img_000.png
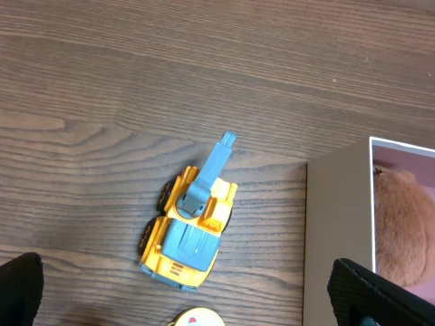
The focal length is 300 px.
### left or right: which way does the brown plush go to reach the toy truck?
left

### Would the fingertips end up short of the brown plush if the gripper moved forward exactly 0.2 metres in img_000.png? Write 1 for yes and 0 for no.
0

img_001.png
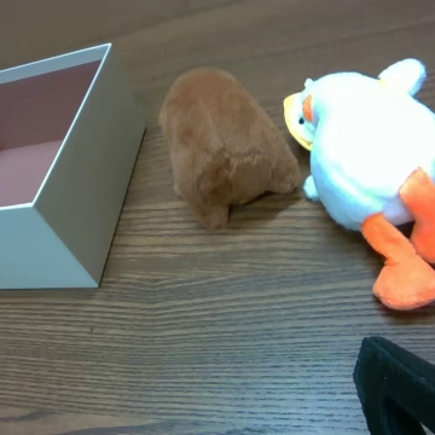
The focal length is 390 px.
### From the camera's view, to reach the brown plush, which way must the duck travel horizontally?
left

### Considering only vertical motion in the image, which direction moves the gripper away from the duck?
down

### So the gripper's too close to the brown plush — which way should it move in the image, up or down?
down

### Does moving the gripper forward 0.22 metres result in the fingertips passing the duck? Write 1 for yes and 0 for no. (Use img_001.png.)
1

